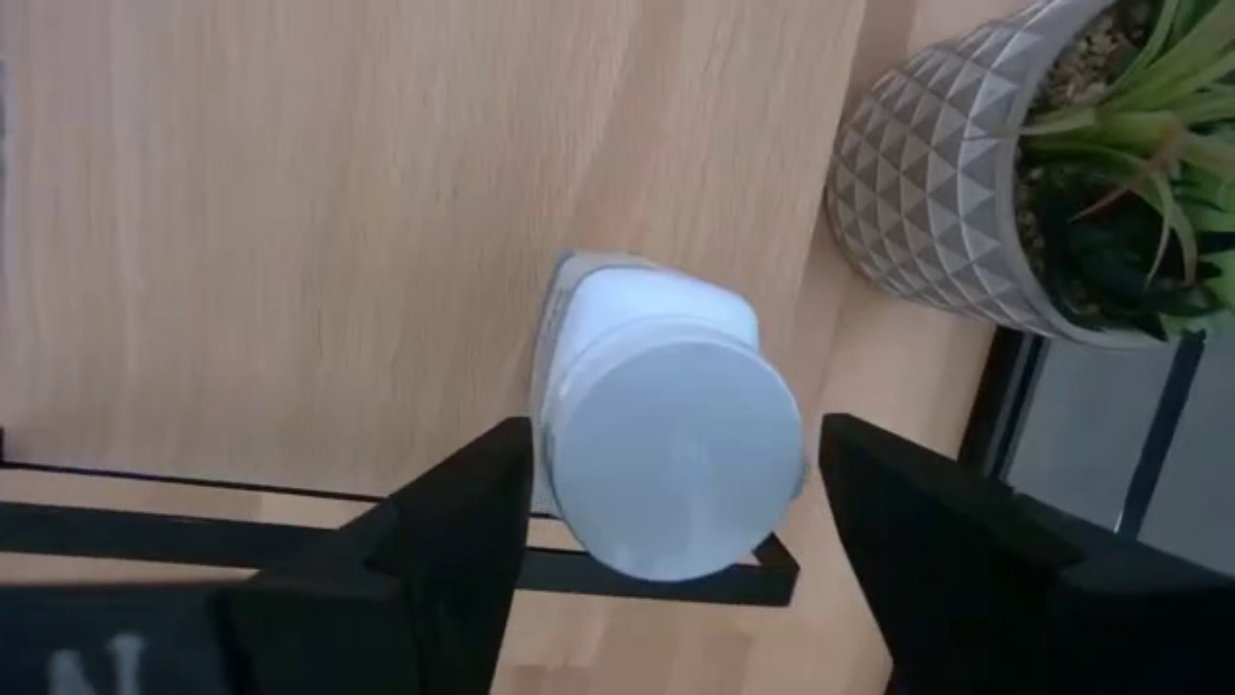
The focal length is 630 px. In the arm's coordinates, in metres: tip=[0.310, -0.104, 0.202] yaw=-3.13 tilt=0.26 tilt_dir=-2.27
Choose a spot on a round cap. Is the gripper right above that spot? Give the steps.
Round cap: at (676, 431)
Spot straight below the gripper: (677, 454)
Error right in the image ~ -0.004 m
Error up in the image ~ 0.009 m
Image right, in the arm's axes = (cos(yaw), sin(yaw)) = (cos(-3.13), sin(-3.13)) = (-1.000, -0.012)
Image up, in the arm's axes = (-sin(yaw), cos(yaw)) = (0.012, -1.000)
Move = error right * image right + error up * image up = -0.004 * (-1.000, -0.012) + 0.009 * (0.012, -1.000) = (0.004, -0.009) m
New position = tip + move = (0.310, -0.104) + (0.004, -0.009) = (0.314, -0.113) m
Distance to move = sqrt(0.004**2 + (-0.009)**2) = 0.010 m
Lined up (within 0.02 m)? 0.010 < 0.02, so yes
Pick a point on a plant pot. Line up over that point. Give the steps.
Plant pot: at (923, 161)
Spot straight below the gripper: (677, 454)
Error right in the image ~ 0.132 m
Error up in the image ~ 0.068 m
Image right, in the arm's axes = (cos(yaw), sin(yaw)) = (cos(-3.13), sin(-3.13)) = (-1.000, -0.012)
Image up, in the arm's axes = (-sin(yaw), cos(yaw)) = (0.012, -1.000)
Move = error right * image right + error up * image up = 0.132 * (-1.000, -0.012) + 0.068 * (0.012, -1.000) = (-0.131, -0.070) m
New position = tip + move = (0.310, -0.104) + (-0.131, -0.070) = (0.179, -0.174) m
Distance to move = sqrt((-0.131)**2 + (-0.070)**2) = 0.149 m
Lined up before the move (within 0.02 m)? 0.149 >= 0.02, so no
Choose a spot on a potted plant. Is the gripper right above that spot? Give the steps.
Potted plant: at (1031, 182)
Spot straight below the gripper: (677, 454)
Error right in the image ~ 0.146 m
Error up in the image ~ 0.057 m
Image right, in the arm's axes = (cos(yaw), sin(yaw)) = (cos(-3.13), sin(-3.13)) = (-1.000, -0.012)
Image up, in the arm's axes = (-sin(yaw), cos(yaw)) = (0.012, -1.000)
Move = error right * image right + error up * image up = 0.146 * (-1.000, -0.012) + 0.057 * (0.012, -1.000) = (-0.145, -0.059) m
New position = tip + move = (0.310, -0.104) + (-0.145, -0.059) = (0.165, -0.163) m
Distance to move = sqrt((-0.145)**2 + (-0.059)**2) = 0.157 m
Lined up (within 0.02 m)? 0.157 >= 0.02, so no
